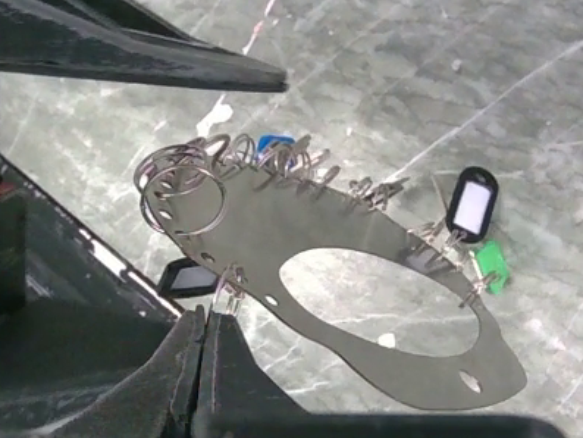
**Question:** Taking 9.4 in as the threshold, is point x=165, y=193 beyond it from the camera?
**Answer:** No

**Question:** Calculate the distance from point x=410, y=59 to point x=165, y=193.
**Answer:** 221 mm

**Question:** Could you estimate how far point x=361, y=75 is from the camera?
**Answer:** 376 mm

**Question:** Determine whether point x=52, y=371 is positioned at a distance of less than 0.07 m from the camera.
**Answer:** No

